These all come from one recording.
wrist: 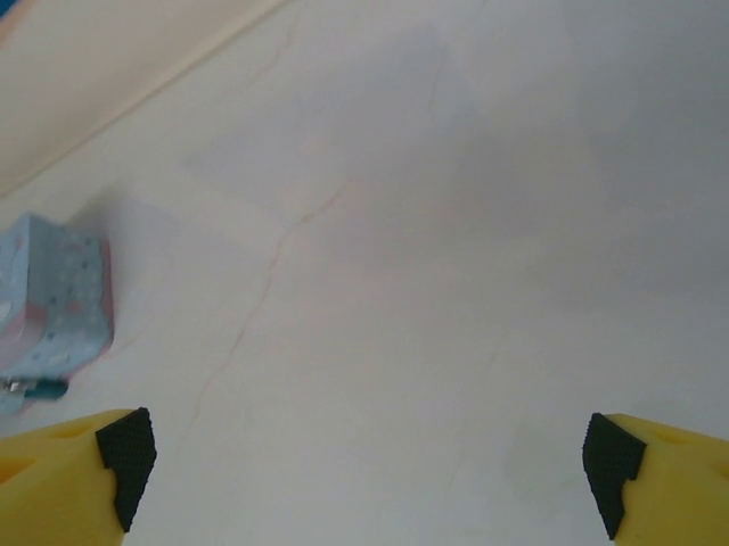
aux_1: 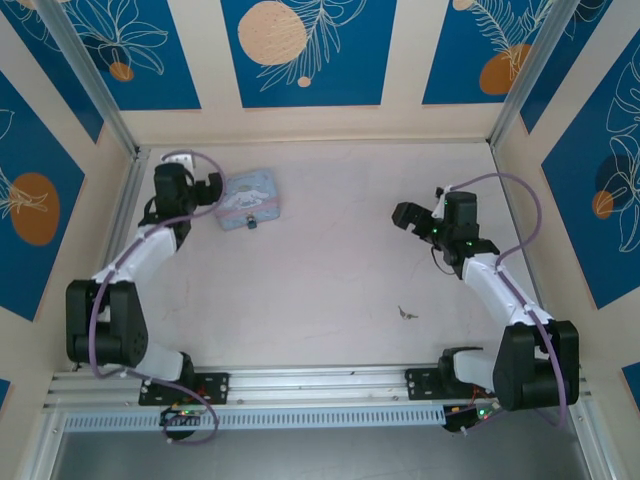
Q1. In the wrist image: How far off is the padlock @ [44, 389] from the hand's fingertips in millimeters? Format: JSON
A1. {"estimate_mm": 437}

